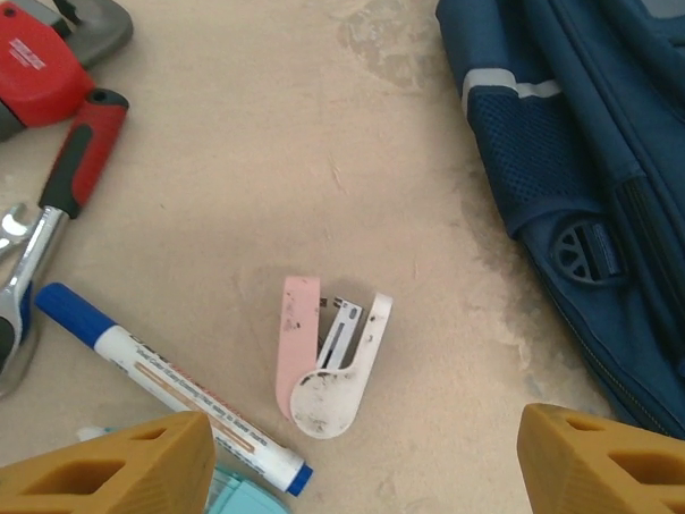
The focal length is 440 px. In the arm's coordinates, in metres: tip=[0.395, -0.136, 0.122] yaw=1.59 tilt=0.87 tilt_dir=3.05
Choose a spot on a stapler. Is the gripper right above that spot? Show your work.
Stapler: at (323, 361)
Where the gripper would land: (332, 439)
Gap right in the picture ~ -0.004 m
Gap up in the picture ~ 0.030 m
Picture right, in the arm's axes = (cos(yaw), sin(yaw)) = (cos(1.59), sin(1.59)) = (-0.019, 1.000)
Picture up, in the arm's axes = (-sin(yaw), cos(yaw)) = (-1.000, -0.019)
Move = gap right * picture right + gap up * picture up = -0.004 * (-0.019, 1.000) + 0.030 * (-1.000, -0.019) = (-0.030, -0.005) m
Goal = tip + move = (0.395, -0.136) + (-0.030, -0.005) = (0.365, -0.141) m
Length of the move = sqrt((-0.030)**2 + (-0.005)**2) = 0.030 m
Lined up (within 0.02 m)? 0.030 >= 0.02, so no
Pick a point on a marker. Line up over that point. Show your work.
Marker: at (171, 384)
Where the gripper would land: (332, 439)
Gap right in the picture ~ -0.065 m
Gap up in the picture ~ 0.020 m
Picture right, in the arm's axes = (cos(yaw), sin(yaw)) = (cos(1.59), sin(1.59)) = (-0.019, 1.000)
Picture up, in the arm's axes = (-sin(yaw), cos(yaw)) = (-1.000, -0.019)
Move = gap right * picture right + gap up * picture up = -0.065 * (-0.019, 1.000) + 0.020 * (-1.000, -0.019) = (-0.019, -0.065) m
Goal = tip + move = (0.395, -0.136) + (-0.019, -0.065) = (0.376, -0.201) m
Length of the move = sqrt((-0.019)**2 + (-0.065)**2) = 0.068 m
Already lined up (within 0.02 m)? 0.068 >= 0.02, so no
